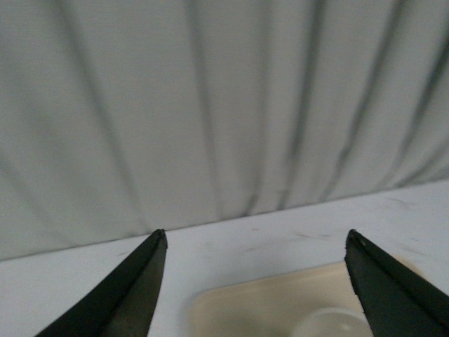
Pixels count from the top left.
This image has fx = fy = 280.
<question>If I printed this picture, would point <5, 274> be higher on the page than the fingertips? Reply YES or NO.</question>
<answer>NO</answer>
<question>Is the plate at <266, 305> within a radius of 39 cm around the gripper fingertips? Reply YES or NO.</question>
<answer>YES</answer>
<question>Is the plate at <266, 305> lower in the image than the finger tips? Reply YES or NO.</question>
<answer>YES</answer>
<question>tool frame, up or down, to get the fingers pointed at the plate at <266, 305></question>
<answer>down</answer>
